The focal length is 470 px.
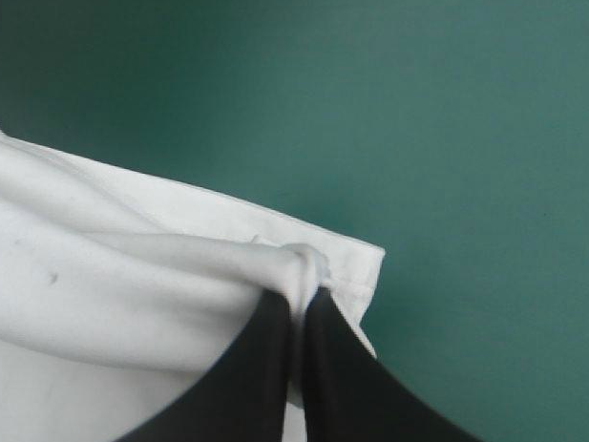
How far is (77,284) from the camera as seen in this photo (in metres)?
0.169

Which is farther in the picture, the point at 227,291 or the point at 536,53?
the point at 536,53

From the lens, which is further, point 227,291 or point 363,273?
point 363,273

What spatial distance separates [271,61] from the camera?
20.2cm

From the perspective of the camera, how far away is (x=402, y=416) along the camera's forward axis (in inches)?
2.70

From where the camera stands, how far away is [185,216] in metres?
0.194

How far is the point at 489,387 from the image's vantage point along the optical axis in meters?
0.196

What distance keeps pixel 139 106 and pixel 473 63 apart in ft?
0.475

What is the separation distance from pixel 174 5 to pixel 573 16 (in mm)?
173

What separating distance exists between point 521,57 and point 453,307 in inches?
4.32

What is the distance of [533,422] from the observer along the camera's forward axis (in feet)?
0.637

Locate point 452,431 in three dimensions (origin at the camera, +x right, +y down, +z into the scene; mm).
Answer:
(21, 28, 65)

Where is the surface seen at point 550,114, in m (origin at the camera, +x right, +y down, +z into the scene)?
(0.107, -0.045, 0.199)

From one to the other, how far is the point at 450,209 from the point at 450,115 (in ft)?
0.131

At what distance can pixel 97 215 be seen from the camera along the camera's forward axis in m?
0.176

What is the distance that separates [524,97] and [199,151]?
0.140 meters

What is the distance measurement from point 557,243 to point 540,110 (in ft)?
0.184

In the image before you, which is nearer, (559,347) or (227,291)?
(227,291)

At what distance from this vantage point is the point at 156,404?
0.183 metres

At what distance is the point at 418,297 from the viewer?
0.648 feet

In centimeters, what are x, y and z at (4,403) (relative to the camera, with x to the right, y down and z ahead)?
(-11.6, 7.3, 19.2)
